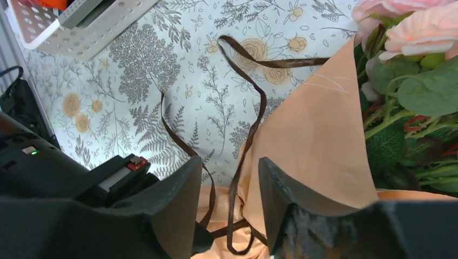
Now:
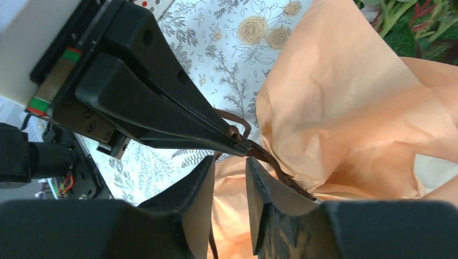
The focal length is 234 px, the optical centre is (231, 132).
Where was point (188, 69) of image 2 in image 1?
[176, 75]
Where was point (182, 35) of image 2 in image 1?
[175, 34]
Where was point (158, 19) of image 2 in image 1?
[151, 6]
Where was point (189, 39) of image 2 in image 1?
[183, 41]
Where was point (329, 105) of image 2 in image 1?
hidden
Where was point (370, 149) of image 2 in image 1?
hidden
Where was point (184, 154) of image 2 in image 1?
[157, 163]
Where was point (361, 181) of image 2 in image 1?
hidden
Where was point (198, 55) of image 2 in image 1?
[189, 63]
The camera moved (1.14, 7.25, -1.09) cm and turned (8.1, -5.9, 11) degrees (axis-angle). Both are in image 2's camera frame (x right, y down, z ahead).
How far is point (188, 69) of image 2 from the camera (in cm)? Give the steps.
Same point in image 1: (176, 75)
Lens distortion: small
Corrected for the turn = (176, 75) rotated by (-8.1, 5.9, -11) degrees = (195, 118)
Shift in y = 118 - 69 = 49 px
Pixels from centre = 118 - 132 = -14 px
Depth = (focal length * move down - pixels from centre * move ahead) / shift = (234 * 7.25 - (-14) * (-1.09)) / 49 = (1696.5 - 15.26) / 49 = 1681.24 / 49 = 34.3 cm
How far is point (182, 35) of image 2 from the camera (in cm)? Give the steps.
Same point in image 1: (175, 34)
Lens distortion: small
Corrected for the turn = (175, 34) rotated by (-8.1, 5.9, -11) degrees = (188, 82)
Shift in y = 82 - 35 = 47 px
Pixels from centre = 82 - 132 = -50 px
Depth = (focal length * move down - pixels from centre * move ahead) / shift = (234 * 7.25 - (-50) * (-1.09)) / 47 = (1696.5 - 54.5) / 47 = 1642 / 47 = 34.9 cm
